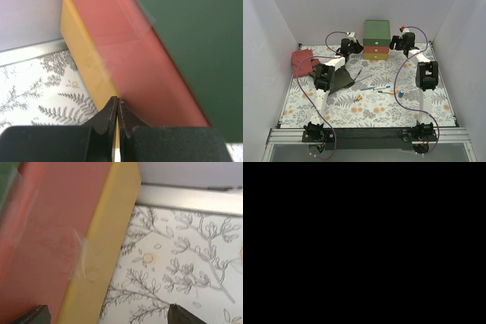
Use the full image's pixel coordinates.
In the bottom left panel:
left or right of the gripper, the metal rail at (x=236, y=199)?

right

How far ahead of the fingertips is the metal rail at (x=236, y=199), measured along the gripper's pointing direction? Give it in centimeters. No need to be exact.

about 13 cm

